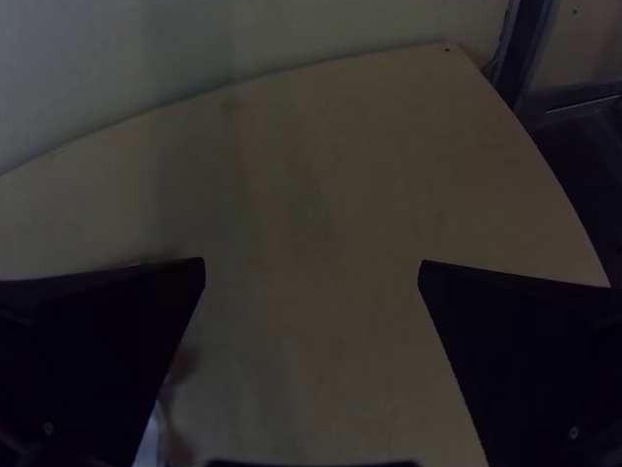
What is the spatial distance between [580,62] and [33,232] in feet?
3.153

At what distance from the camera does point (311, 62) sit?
395 millimetres

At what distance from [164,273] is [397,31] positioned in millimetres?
421

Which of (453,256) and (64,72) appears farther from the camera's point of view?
(64,72)

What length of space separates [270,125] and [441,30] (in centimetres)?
27.4

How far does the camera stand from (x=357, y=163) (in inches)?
12.40

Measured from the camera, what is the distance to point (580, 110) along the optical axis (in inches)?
49.83

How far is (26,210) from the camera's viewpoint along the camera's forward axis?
0.341m

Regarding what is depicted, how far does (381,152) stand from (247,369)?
0.751 feet

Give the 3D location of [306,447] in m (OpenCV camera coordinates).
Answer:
(-0.004, 0.163, 0.220)

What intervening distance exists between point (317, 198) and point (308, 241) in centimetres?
4.3

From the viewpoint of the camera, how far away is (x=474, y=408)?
0.242 ft

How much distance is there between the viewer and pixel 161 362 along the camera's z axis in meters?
0.080

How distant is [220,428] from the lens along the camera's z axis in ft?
0.753

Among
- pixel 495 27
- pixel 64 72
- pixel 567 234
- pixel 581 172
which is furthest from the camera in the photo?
pixel 581 172

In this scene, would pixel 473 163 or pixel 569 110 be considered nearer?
pixel 473 163

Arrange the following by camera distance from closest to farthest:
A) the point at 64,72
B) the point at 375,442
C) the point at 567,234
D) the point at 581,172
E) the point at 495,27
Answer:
the point at 375,442, the point at 567,234, the point at 64,72, the point at 495,27, the point at 581,172

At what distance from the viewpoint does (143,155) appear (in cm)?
35.1

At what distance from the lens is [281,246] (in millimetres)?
289

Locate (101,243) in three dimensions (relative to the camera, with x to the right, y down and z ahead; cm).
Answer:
(-21.8, 1.8, 30.8)

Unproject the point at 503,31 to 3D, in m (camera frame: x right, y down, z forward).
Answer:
(0.297, -0.294, 0.386)

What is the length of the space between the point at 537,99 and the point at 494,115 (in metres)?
0.346

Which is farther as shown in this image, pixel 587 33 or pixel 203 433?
pixel 587 33
